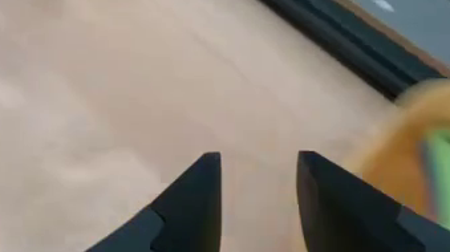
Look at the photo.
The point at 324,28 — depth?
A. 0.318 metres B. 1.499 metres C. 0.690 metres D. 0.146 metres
A
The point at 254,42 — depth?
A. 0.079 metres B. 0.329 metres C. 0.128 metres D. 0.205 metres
B
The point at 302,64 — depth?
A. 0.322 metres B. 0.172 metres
A
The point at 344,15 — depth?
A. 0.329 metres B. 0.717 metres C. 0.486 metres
A
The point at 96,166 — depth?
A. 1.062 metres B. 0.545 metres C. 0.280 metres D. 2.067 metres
C
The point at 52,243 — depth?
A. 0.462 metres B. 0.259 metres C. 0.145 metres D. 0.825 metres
B
